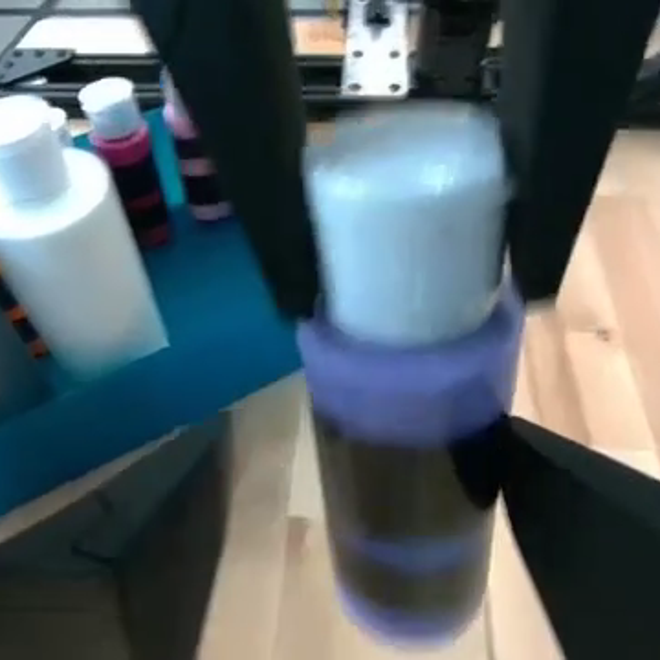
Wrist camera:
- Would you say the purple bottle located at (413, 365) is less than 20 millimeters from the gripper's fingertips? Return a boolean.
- False
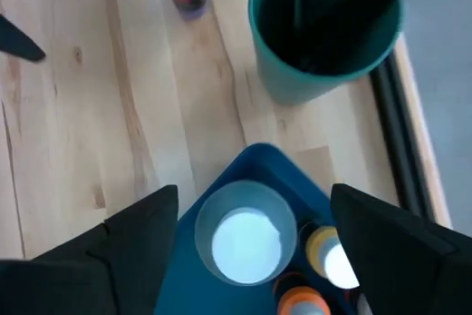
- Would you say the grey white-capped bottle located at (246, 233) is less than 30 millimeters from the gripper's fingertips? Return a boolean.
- True
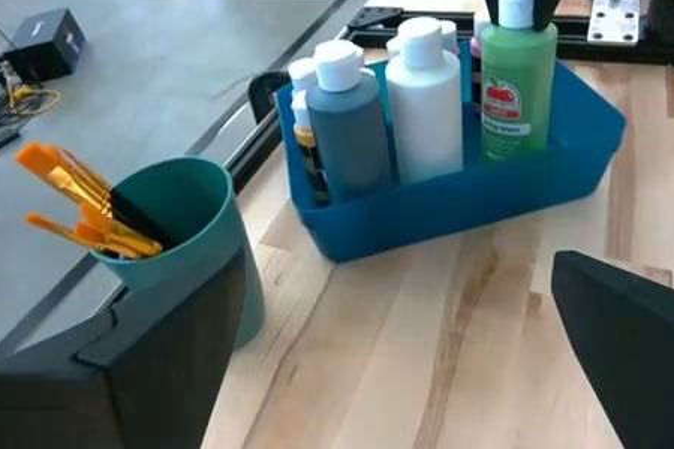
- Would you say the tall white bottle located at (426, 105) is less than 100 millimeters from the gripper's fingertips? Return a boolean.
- False
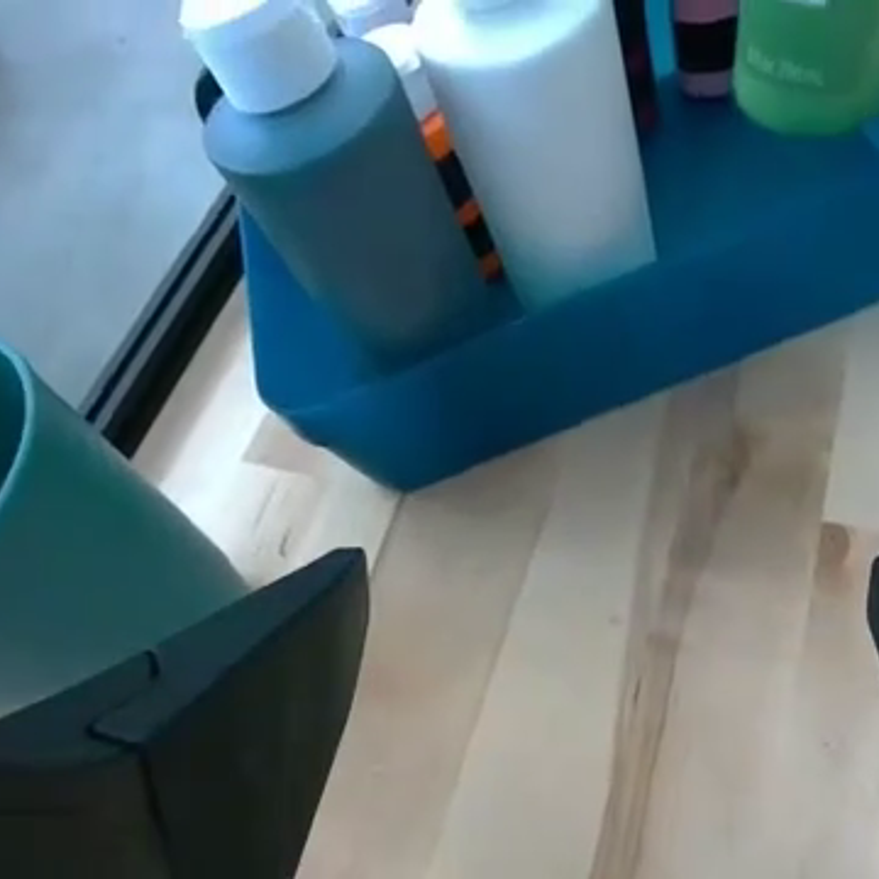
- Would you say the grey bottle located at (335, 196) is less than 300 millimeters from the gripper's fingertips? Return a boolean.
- True
